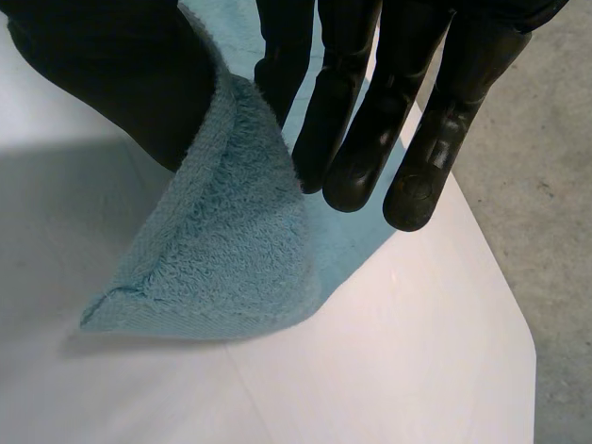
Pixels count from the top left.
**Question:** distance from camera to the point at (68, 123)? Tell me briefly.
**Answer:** Approximately 15.8 cm.

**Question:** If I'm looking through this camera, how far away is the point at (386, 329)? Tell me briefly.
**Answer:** 28.1 cm or so.

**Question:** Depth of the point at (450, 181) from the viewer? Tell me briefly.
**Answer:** 58.3 cm.

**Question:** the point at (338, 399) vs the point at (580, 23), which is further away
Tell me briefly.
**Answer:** The point at (580, 23).

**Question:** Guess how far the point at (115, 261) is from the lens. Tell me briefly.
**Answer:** 15.5 cm from the camera.

